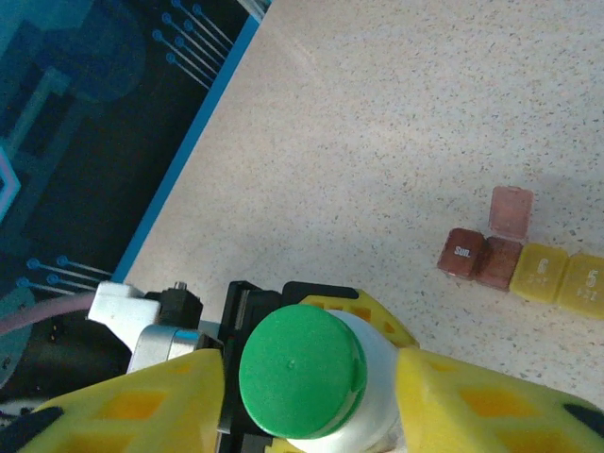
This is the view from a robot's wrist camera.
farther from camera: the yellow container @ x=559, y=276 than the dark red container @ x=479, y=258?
no
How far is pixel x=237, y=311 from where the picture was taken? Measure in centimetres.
20.7
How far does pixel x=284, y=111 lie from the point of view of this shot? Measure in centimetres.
56.5
